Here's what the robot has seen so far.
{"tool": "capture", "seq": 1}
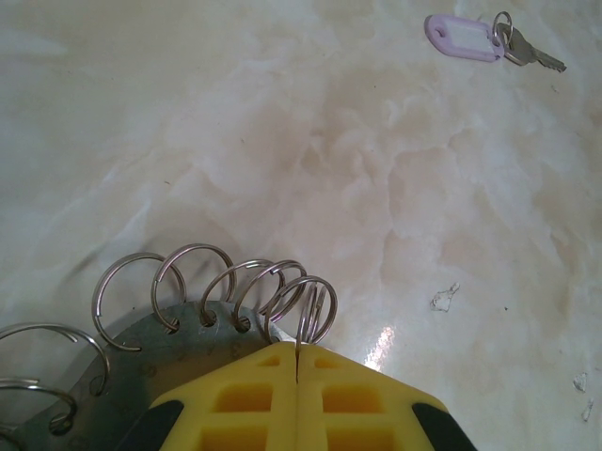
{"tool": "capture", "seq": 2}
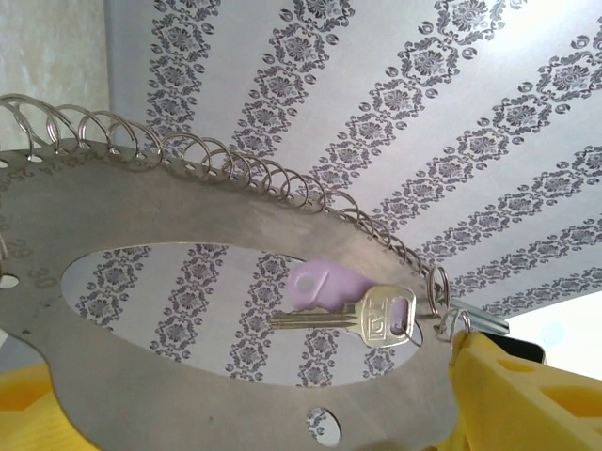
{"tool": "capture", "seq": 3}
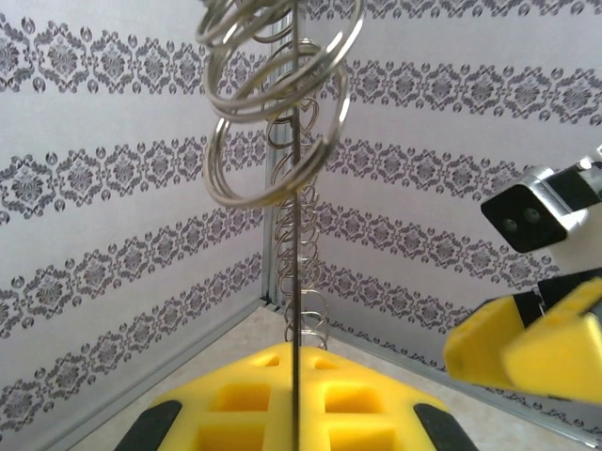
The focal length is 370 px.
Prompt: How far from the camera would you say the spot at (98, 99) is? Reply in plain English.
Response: It's roughly 451 mm from the lens.

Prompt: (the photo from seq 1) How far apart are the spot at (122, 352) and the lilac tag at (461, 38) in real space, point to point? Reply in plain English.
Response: About 197 mm, straight-line.

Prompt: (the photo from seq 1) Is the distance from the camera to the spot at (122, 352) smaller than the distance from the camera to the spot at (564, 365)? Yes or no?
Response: yes

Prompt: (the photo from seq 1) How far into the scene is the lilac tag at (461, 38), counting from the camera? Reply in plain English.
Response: I'd say 180 mm.

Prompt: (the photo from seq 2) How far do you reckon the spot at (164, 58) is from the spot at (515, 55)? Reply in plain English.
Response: About 414 mm, straight-line.

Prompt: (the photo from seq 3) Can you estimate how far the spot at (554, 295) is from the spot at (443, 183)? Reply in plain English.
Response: Straight line: 446 mm.

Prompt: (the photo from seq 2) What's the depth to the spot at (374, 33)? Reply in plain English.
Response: 397 mm from the camera.

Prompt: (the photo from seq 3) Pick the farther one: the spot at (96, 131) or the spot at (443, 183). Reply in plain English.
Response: It's the spot at (443, 183).

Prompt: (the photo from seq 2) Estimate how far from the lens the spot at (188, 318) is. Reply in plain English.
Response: I'd estimate 662 mm.

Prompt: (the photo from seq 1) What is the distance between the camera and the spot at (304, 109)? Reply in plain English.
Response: Maybe 130 mm.

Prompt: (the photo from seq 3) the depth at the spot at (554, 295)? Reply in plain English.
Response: It's roughly 212 mm from the lens.

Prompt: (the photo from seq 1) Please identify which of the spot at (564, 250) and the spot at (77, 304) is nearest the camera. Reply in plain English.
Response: the spot at (77, 304)

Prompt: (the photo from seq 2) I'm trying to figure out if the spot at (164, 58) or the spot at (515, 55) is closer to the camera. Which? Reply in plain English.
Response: The spot at (515, 55) is nearer.

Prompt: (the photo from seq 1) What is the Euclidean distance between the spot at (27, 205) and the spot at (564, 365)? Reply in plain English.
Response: The distance is about 190 mm.

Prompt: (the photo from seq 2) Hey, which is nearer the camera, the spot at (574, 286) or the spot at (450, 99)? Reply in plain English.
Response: The spot at (450, 99).

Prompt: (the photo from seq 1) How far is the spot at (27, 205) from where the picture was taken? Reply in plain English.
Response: About 89 mm.

